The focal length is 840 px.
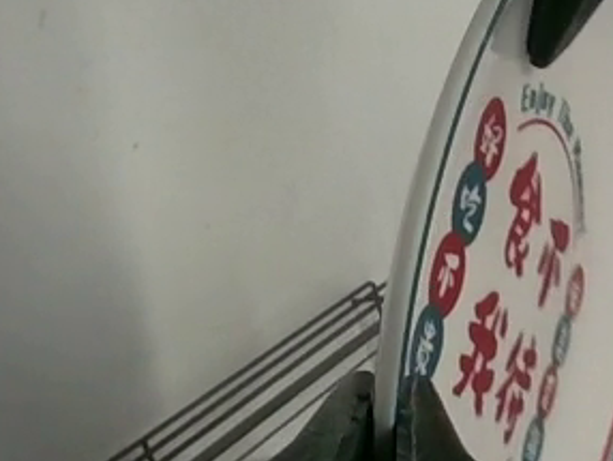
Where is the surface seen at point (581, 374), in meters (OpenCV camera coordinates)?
(0.078, 0.041, 0.230)

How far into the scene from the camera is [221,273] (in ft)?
1.672

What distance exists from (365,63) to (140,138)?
0.185 m

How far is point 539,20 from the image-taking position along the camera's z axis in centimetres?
16.2

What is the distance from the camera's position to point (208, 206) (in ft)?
1.650

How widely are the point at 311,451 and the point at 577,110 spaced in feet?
0.413

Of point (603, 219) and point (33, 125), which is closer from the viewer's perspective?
point (603, 219)

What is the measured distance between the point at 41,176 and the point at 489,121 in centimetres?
31.9

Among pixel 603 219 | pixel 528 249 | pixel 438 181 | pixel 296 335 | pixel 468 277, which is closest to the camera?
pixel 438 181

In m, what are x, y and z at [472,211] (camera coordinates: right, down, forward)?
(0.033, -0.004, 0.163)

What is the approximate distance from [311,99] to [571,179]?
0.364 metres

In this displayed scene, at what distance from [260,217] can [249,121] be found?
59 mm

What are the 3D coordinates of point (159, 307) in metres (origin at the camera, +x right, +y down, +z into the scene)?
(-0.080, 0.044, 0.481)

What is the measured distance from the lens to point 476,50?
0.146 m

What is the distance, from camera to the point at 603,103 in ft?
0.679

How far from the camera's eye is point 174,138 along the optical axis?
1.596 feet

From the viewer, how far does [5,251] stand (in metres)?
0.425

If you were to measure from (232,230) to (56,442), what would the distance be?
154mm

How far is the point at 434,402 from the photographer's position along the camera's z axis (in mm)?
122

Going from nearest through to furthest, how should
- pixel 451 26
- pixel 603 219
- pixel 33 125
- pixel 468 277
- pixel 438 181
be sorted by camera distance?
pixel 438 181, pixel 468 277, pixel 603 219, pixel 33 125, pixel 451 26

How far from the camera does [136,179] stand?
471mm

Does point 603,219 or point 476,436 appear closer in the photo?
point 476,436

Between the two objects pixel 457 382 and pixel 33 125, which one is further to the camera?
pixel 33 125
